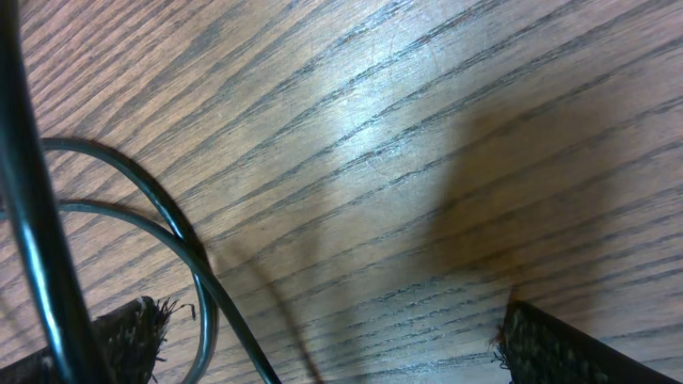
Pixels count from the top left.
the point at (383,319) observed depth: 11 centimeters.
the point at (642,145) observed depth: 8 centimeters.
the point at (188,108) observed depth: 11 centimeters.
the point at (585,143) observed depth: 8 centimeters.
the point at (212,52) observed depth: 11 centimeters.
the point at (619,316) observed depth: 9 centimeters.
